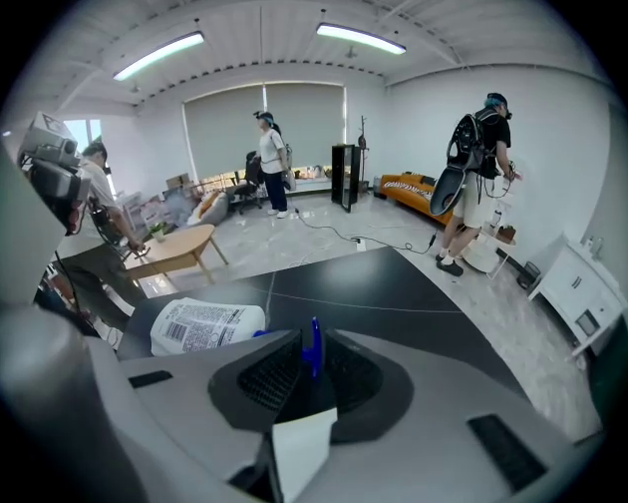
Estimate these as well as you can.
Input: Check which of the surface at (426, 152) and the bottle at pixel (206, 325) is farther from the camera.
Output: the surface at (426, 152)
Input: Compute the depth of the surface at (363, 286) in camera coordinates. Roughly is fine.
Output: 20 cm
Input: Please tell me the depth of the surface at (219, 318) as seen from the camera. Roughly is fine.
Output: 12 cm
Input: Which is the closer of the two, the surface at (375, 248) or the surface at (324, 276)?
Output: the surface at (324, 276)
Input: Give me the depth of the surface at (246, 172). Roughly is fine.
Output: 259 cm
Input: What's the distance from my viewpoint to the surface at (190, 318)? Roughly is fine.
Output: 12 cm
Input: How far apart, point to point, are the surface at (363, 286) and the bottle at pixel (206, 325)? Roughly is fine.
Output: 19 cm
